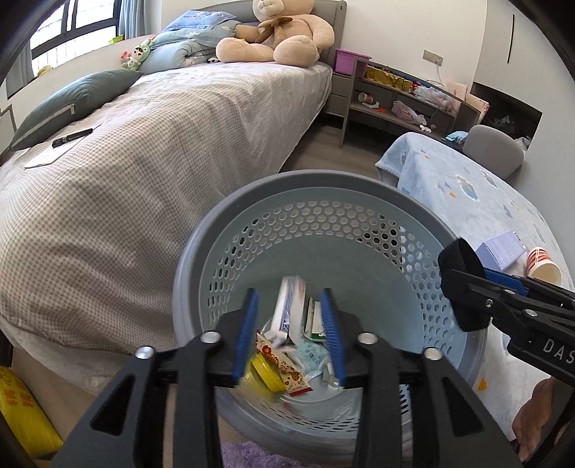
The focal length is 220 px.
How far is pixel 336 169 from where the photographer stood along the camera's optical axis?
1111 mm

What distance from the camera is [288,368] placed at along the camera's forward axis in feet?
0.96

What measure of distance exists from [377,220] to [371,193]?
0.04 meters

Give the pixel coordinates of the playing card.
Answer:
[289, 306]

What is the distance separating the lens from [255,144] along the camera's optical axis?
0.55 metres

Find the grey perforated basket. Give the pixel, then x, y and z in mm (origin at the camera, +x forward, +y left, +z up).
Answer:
(323, 187), at (241, -40, 65)

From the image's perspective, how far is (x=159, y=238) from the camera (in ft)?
1.02

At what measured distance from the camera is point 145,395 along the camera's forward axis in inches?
1.78

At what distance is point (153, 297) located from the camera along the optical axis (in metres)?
0.33

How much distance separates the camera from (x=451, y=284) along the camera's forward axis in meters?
0.11

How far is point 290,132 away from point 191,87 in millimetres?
521

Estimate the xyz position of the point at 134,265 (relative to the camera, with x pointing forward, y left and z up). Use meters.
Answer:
(0.274, 0.233, -0.029)

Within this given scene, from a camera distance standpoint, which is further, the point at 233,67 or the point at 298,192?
the point at 233,67

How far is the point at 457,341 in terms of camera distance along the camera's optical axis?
5.53 inches

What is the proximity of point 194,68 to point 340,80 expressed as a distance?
966mm

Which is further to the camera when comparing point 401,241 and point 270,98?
point 270,98

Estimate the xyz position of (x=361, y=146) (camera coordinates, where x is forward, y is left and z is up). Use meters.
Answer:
(1.325, -0.490, 0.669)

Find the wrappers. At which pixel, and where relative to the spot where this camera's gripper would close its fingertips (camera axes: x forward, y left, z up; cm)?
(288,364), offset (16.9, 0.1, -14.3)

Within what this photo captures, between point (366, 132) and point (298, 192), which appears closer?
point (298, 192)

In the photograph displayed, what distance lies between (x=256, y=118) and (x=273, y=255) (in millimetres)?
421
